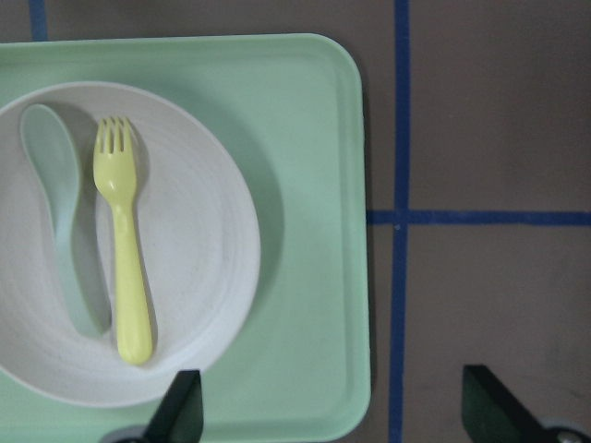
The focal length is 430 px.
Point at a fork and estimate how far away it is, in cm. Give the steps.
Location: (114, 163)
Edge pixels: (110, 117), (132, 363)
Size in the image = √((132 − 110)² + (363 − 117)²) = 247 px
Real size ≈ 16.1 cm
Distance = focal length × real size / size in the image = 430 × 16.1 / 247 = 28.0 cm
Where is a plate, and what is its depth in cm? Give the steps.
Location: (198, 226)
Edge pixels: (130, 86), (130, 404)
Size in the image = 404 − 86 = 318 px
Real size ≈ 20.2 cm
Distance = focal length × real size / size in the image = 430 × 20.2 / 318 = 27.3 cm
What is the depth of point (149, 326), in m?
0.284
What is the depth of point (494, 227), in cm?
29.0
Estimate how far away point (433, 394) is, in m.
0.299
